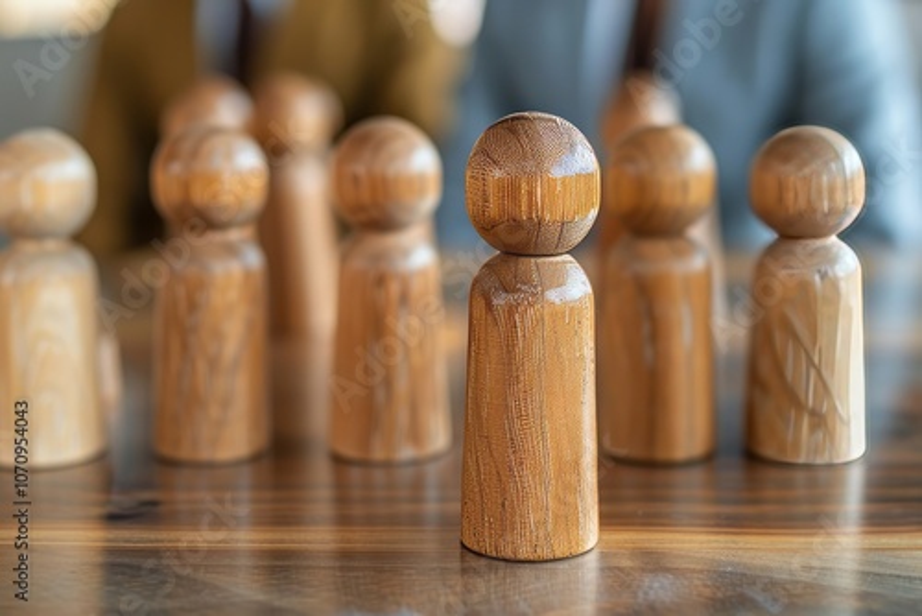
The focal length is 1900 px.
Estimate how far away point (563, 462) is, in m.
0.284
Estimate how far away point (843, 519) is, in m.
0.302
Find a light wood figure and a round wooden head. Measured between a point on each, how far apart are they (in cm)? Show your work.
Light wood figure: at (531, 345), depth ≈ 28.1 cm
Round wooden head: at (531, 185), depth ≈ 27.2 cm
Difference across the image ≈ 2.3 cm
Depth difference = 28.1 − 27.2 = 0.9 cm
Total distance = √(difference across the image² + depth difference²) = √(2.3² + 0.9²) = 2.5 cm
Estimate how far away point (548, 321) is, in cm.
28.0
